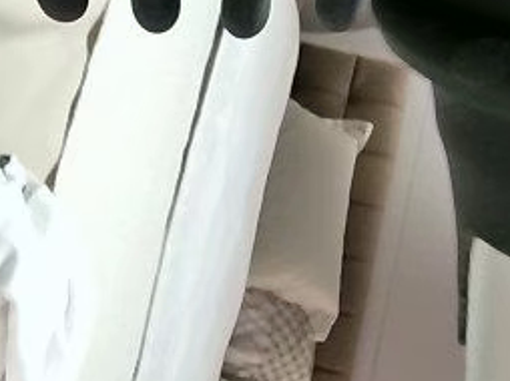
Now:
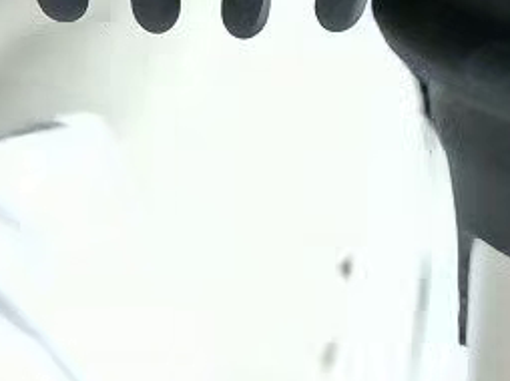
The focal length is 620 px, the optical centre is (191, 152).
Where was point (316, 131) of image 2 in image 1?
out of view
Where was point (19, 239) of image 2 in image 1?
out of view
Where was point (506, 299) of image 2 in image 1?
on the gripper
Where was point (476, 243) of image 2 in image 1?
on the gripper
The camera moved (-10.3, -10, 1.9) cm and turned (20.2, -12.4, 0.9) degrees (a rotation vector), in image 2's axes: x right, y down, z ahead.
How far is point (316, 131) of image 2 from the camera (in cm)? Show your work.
Match in image 1: out of view, so can't triangulate
Depth ≈ 59.6 cm
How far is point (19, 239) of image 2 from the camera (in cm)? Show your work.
Match in image 1: out of view, so can't triangulate
Depth ≈ 35.0 cm
